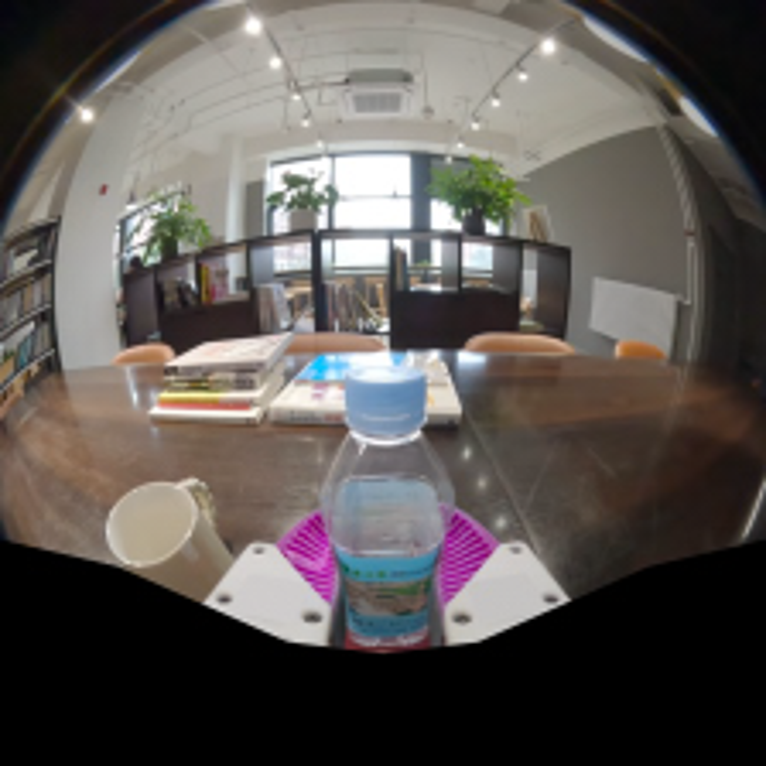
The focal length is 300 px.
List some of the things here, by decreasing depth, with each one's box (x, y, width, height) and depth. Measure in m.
1. green potted plant: [267, 171, 72, 62], 1.454 m
2. green potted plant: [427, 157, 103, 79], 1.388 m
3. green potted plant: [130, 195, 82, 68], 1.339 m
4. orange chair: [465, 332, 109, 24], 0.834 m
5. orange chair: [113, 342, 61, 24], 0.834 m
6. orange chair: [287, 332, 99, 24], 0.830 m
7. book: [294, 352, 154, 34], 0.585 m
8. book: [164, 332, 127, 44], 0.513 m
9. book: [267, 376, 195, 51], 0.443 m

